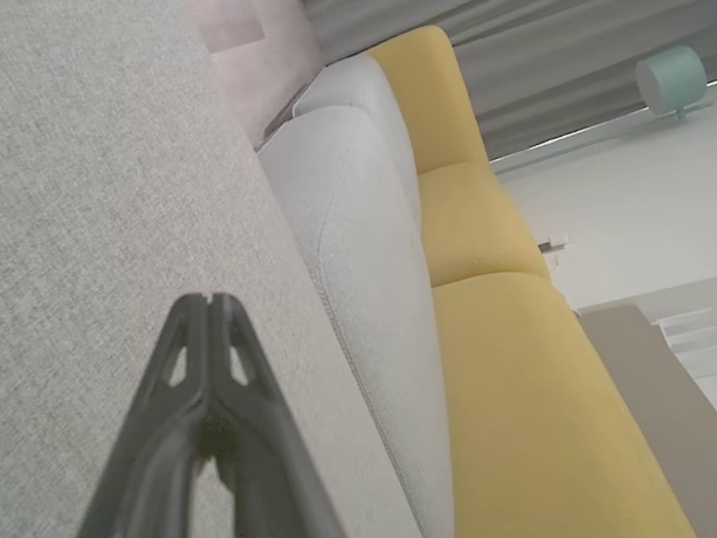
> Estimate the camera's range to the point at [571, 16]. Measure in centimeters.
approximately 350.3 cm
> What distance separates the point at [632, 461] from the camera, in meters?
approximately 1.087 m
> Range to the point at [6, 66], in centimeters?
approximately 16.3 cm
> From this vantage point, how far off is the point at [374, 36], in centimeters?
approximately 352.7 cm
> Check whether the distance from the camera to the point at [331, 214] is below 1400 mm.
yes
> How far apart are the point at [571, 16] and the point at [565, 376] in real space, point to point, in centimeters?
approximately 282.2 cm
